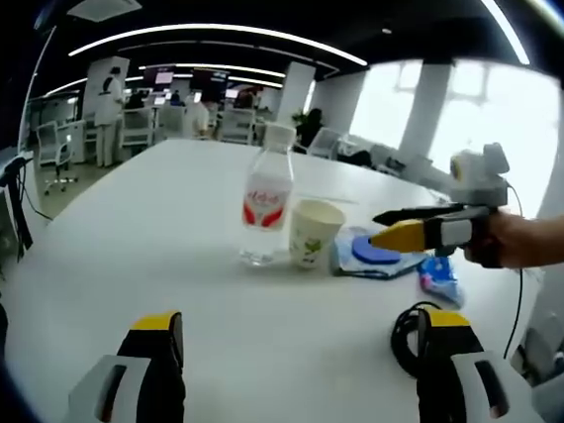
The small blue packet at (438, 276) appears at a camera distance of 11.6 in.
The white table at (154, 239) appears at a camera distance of 10.7 in.
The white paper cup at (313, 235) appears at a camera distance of 10.1 in.
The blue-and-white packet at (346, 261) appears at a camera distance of 12.1 in.
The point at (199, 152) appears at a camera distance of 29.9 in.
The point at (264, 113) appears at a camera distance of 194.4 in.
